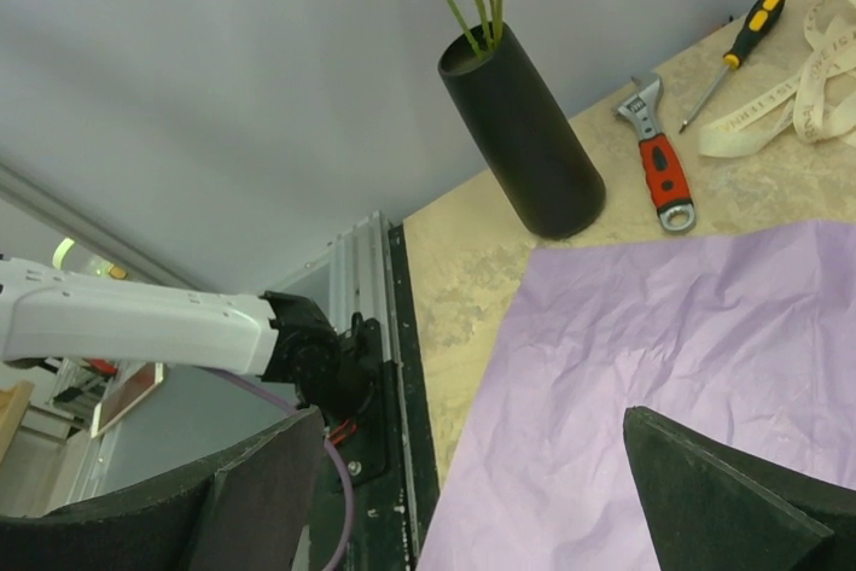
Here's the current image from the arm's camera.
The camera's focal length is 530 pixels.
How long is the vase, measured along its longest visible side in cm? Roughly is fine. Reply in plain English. The physical length of the vase comes to roughly 22 cm.
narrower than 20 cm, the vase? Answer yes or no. yes
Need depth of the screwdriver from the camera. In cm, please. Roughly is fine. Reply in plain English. The camera sees the screwdriver at a depth of 57 cm.
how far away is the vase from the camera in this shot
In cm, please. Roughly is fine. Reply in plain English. The z-distance from the camera to the vase is 47 cm.
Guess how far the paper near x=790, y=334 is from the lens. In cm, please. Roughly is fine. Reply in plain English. Measured from the camera, the paper near x=790, y=334 is 39 cm away.
